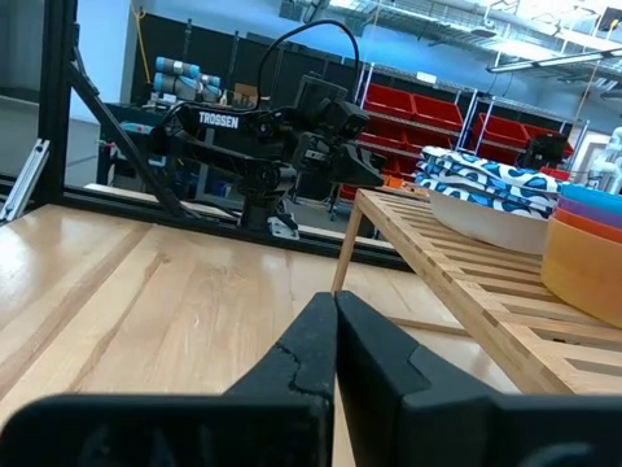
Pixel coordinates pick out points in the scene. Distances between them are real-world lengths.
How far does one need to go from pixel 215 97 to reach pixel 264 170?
2953 mm

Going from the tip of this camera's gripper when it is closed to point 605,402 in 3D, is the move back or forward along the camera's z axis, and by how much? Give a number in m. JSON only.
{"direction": "back", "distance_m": 0.073}

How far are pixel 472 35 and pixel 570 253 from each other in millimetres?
5594

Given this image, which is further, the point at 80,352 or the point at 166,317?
the point at 166,317

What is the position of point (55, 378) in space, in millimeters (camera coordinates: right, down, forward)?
(-202, 114, 318)

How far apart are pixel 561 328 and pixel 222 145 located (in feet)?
2.160

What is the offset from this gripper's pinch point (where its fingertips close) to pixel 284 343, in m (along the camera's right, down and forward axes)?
(-0.009, 0.000, -0.035)

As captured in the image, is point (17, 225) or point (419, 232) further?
point (17, 225)

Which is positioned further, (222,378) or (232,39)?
(232,39)

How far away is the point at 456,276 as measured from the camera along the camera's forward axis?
0.272 meters

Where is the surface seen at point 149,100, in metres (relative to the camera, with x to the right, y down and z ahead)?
(-1.092, -0.897, 2.781)

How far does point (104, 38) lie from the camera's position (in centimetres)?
415.5

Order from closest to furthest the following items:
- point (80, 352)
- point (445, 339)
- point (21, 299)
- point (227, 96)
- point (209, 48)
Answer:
point (80, 352)
point (21, 299)
point (445, 339)
point (227, 96)
point (209, 48)

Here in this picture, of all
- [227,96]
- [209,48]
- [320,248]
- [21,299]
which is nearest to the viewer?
[21,299]

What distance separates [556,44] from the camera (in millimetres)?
4937

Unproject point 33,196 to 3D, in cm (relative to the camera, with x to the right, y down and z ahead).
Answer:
(-45.3, -6.0, 65.7)

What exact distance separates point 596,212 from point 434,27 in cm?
549.4

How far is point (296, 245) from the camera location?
30.21 inches

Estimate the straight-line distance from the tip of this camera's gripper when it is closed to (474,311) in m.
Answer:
0.151

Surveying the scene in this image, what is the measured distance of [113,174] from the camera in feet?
8.921

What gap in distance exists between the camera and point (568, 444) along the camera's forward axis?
0.037m

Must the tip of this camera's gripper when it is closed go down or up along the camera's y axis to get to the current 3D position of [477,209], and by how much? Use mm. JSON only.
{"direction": "up", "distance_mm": 39}

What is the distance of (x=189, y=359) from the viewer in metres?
0.387

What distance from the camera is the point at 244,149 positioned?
30.27 inches

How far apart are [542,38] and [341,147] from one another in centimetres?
546.4

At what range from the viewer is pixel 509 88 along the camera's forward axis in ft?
16.780

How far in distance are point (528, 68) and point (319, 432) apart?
5.993m
